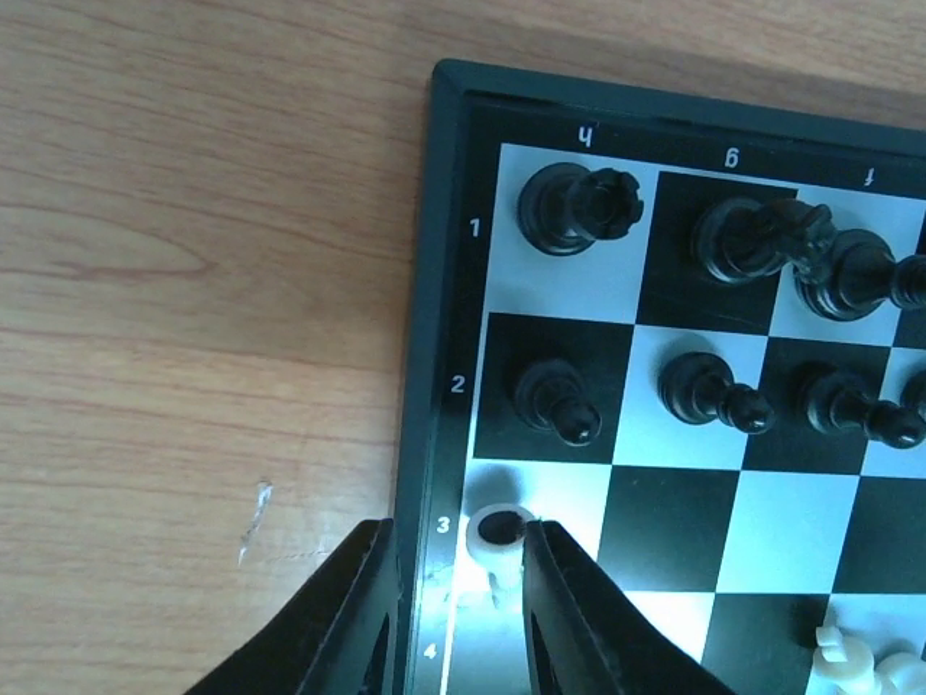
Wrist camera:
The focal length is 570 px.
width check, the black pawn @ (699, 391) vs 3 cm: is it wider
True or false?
False
